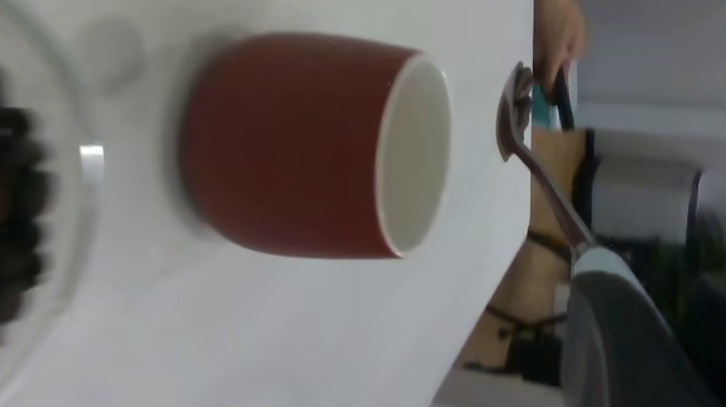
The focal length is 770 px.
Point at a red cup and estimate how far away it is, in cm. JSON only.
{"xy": [301, 147], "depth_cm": 27.2}
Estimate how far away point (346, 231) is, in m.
0.28
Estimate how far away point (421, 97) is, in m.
0.31
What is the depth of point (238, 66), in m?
0.29
